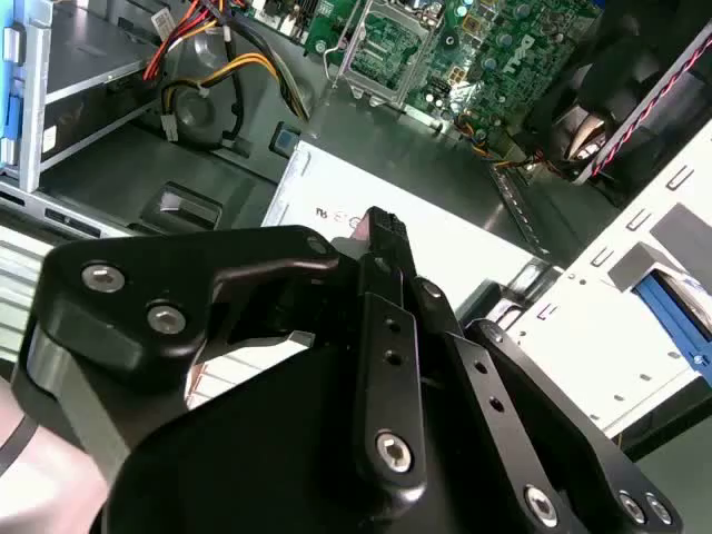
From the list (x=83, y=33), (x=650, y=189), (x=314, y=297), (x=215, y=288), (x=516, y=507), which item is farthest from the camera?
(x=83, y=33)

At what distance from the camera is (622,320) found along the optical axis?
44.2cm

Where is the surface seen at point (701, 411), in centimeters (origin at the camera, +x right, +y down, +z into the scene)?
(131.9, 55.6, 165.4)

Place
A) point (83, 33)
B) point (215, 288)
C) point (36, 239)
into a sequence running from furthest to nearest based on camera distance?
point (83, 33), point (36, 239), point (215, 288)

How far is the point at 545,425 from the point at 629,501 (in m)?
0.021

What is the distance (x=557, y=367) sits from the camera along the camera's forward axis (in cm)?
48.3

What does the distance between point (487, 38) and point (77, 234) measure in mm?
273

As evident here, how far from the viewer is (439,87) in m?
0.304

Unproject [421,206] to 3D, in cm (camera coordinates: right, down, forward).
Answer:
(3.2, -2.8, 20.9)

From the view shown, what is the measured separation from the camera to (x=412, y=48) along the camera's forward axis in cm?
29.5

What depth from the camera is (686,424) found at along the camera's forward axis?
1693 mm

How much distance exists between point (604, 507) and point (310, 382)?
0.056m

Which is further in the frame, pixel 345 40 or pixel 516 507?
pixel 345 40

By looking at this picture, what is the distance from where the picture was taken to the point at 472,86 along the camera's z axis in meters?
0.307

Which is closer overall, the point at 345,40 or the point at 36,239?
the point at 36,239

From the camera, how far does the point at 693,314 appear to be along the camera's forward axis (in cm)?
31.6

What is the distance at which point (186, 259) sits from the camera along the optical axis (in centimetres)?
8.7

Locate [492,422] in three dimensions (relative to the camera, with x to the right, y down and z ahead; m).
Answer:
(0.024, 0.028, 0.077)

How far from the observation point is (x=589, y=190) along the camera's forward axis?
0.237 metres

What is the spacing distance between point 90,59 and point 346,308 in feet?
0.770

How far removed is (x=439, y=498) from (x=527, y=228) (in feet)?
0.683

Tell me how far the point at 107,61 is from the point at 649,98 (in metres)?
0.276

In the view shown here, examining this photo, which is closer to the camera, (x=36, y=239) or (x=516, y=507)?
(x=516, y=507)
